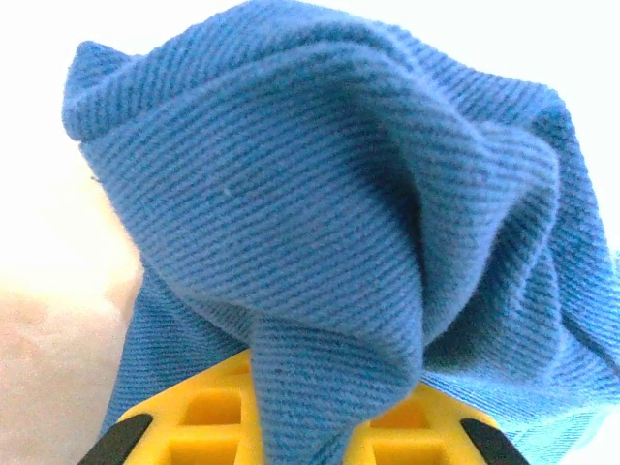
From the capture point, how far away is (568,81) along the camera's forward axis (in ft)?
0.53

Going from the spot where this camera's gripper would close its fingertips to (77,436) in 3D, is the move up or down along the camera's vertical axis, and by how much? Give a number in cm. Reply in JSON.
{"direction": "down", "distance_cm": 2.5}

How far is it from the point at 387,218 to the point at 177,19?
0.228 feet

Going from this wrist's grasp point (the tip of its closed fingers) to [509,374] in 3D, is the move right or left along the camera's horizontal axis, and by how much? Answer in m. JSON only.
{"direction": "right", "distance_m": 0.037}

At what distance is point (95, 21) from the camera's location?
0.08 metres

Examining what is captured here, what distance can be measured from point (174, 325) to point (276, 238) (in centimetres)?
5.2

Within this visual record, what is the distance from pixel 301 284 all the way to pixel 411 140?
0.089 feet

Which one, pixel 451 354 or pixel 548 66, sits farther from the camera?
pixel 548 66

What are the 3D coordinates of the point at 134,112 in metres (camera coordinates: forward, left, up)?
(0.061, 0.027, 0.020)

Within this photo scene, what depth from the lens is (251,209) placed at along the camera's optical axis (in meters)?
0.06

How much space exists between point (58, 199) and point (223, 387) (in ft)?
0.19

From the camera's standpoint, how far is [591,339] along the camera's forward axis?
0.07m

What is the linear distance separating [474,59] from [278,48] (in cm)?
10.6

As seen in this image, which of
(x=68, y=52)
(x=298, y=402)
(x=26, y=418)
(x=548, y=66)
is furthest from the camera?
(x=548, y=66)

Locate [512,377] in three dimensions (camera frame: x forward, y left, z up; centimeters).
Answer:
(7.0, -3.9, -2.6)

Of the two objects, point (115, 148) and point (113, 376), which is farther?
point (113, 376)

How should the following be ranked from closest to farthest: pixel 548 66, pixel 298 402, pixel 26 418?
pixel 298 402 → pixel 26 418 → pixel 548 66

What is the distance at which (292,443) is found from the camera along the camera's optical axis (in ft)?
0.19

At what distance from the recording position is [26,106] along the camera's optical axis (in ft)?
0.26

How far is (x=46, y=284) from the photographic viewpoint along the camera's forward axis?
0.309 ft

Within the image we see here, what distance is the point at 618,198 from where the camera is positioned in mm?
220

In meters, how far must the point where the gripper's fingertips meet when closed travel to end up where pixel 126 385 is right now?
0.05

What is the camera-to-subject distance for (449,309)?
0.205 feet

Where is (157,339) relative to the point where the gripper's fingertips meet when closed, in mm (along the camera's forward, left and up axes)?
(4, 38, 7)

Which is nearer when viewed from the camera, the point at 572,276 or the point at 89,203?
the point at 572,276

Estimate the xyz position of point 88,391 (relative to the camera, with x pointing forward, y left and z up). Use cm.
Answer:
(10.9, 6.2, -4.5)

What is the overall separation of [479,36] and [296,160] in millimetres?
111
